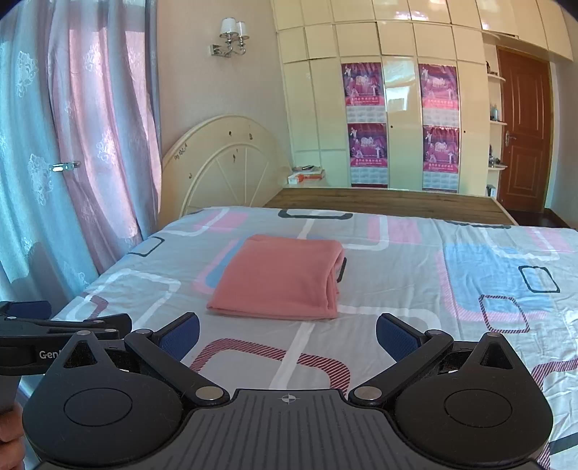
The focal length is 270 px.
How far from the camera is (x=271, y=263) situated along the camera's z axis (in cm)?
60.1

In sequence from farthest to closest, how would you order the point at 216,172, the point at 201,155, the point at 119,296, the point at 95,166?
the point at 216,172 > the point at 201,155 > the point at 95,166 > the point at 119,296

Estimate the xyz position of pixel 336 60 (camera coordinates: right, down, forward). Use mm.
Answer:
(449, -1840, 2114)

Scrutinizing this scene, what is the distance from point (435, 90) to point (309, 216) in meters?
2.215

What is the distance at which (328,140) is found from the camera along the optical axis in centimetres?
257.7

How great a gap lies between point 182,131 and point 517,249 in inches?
60.03

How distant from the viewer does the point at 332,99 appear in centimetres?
234.4

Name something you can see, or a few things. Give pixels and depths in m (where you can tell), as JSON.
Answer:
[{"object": "bed", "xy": [397, 260], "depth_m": 0.611}, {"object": "wooden door", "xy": [523, 134]}, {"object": "rounded cream headboard", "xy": [224, 163], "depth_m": 1.562}, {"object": "twin-shade wall lamp", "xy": [233, 36], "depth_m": 1.297}]

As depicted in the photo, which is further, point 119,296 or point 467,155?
point 467,155

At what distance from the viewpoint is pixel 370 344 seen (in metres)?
0.413

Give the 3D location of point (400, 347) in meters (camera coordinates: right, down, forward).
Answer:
(0.046, 0.040, 0.100)

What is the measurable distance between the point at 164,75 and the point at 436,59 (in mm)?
2336

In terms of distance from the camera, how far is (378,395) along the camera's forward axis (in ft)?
0.182

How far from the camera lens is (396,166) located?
8.120ft

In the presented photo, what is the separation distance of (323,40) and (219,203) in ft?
6.465

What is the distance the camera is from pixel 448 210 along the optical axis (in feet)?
5.473

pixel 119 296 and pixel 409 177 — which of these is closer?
pixel 119 296

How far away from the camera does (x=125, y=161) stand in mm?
785
